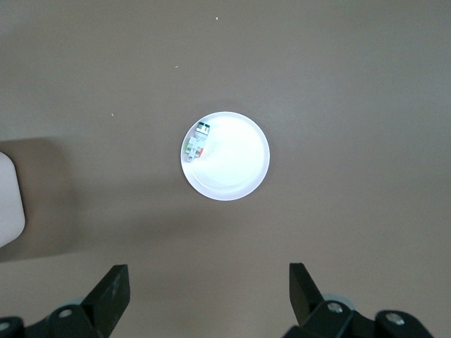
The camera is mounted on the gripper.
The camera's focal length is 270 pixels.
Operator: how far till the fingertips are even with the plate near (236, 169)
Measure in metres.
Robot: 0.424
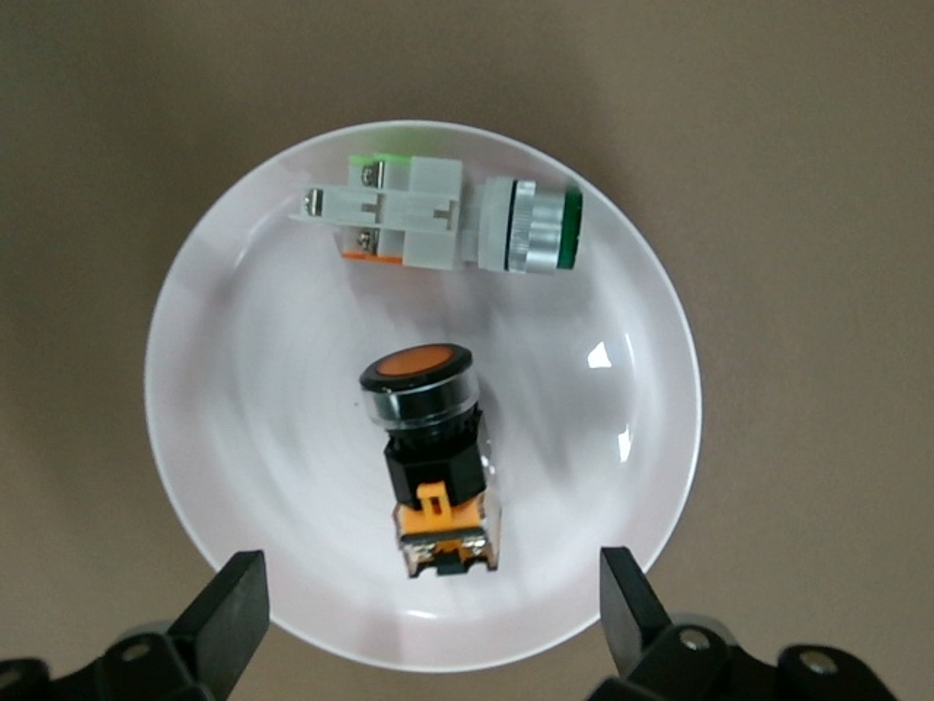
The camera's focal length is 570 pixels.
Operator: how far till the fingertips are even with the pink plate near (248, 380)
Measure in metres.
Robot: 0.048
